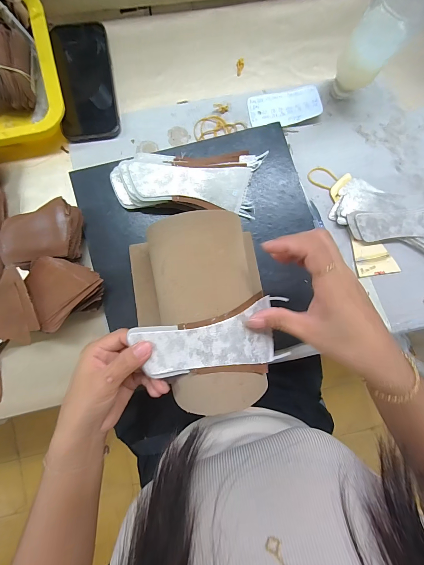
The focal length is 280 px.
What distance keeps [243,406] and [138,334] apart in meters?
0.116

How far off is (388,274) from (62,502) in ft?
1.572

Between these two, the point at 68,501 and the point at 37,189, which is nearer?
the point at 68,501

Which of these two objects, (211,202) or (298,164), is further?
(298,164)

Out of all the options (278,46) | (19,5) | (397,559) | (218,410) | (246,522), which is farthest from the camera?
(278,46)

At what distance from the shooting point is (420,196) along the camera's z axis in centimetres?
39.6

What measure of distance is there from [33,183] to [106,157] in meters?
0.108

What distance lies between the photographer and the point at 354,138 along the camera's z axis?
1.366ft

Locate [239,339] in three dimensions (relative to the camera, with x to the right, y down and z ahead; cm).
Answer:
(2.5, 5.1, 25.0)

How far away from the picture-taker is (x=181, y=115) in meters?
0.403

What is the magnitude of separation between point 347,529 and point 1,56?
57.6 cm

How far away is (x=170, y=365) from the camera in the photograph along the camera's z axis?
0.833ft

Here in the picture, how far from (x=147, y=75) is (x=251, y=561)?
544 millimetres

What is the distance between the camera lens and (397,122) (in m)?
0.420

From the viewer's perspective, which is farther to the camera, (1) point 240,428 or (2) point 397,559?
(1) point 240,428

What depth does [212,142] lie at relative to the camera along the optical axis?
0.384 m

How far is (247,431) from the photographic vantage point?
13.90 inches

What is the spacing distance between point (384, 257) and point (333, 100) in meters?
0.245

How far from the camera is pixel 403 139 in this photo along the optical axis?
420 millimetres

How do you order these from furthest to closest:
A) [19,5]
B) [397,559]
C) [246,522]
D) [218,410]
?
[19,5] → [218,410] → [246,522] → [397,559]

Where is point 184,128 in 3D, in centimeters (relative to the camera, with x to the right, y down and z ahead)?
(-4.0, -22.2, 40.3)

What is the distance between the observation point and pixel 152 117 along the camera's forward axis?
15.85 inches

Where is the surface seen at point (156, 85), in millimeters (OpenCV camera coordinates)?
(-81, -288, 407)
